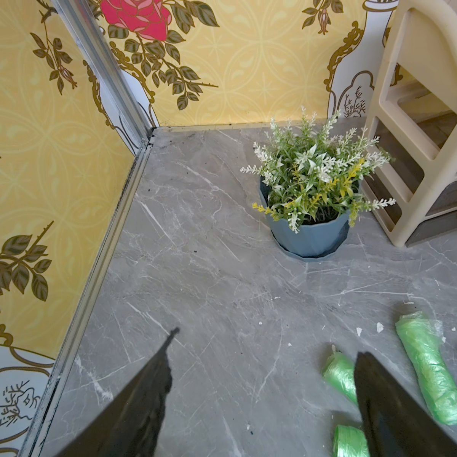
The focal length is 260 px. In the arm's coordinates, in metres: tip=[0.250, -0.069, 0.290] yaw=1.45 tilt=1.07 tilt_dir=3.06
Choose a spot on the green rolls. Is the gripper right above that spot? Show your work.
Green rolls: pixel (432, 368)
Spot straight below the gripper: (274, 397)
Offset right in the picture ≈ 0.187 m
Offset up in the picture ≈ 0.024 m
Picture right, in the arm's axes = (cos(yaw), sin(yaw)) = (cos(1.45), sin(1.45)) = (0.121, 0.993)
Picture up, in the arm's axes = (-sin(yaw), cos(yaw)) = (-0.993, 0.121)
Move = offset right × picture right + offset up × picture up = 0.187 × (0.121, 0.993) + 0.024 × (-0.993, 0.121) = (-0.001, 0.189) m
Target = tip + move = (0.250, -0.069) + (-0.001, 0.189) = (0.249, 0.120) m
Length of the move = √((-0.001)² + 0.189²) = 0.189 m
Lined up (within 0.02 m)? 0.189 ≥ 0.02, so no
